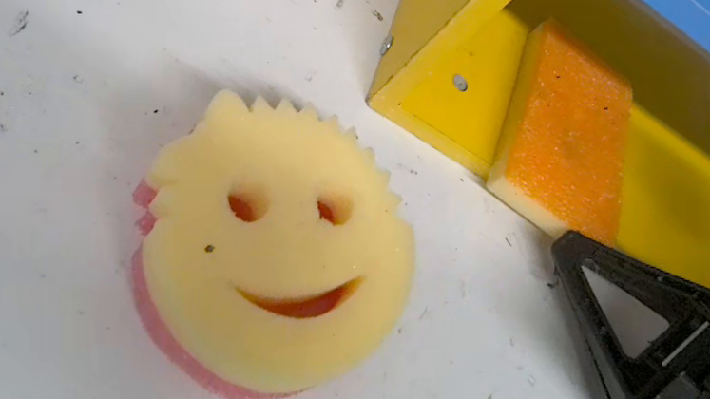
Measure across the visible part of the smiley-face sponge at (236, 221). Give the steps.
Physical span ≈ 10.0 cm
Endpoints: (163, 149), (370, 353)
Span in pixels = √((370 - 163)² + (353 - 149)²) = 291 px
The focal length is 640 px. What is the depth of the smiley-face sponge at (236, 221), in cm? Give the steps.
Depth = focal length × physical span / span in pixels = 640 × 10.0 / 291 = 22.0 cm
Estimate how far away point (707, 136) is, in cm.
44.8
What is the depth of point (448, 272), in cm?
30.9
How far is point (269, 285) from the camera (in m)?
0.22
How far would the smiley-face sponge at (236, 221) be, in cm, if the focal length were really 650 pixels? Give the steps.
Depth = focal length × physical span / span in pixels = 650 × 10.0 / 291 = 22.3 cm
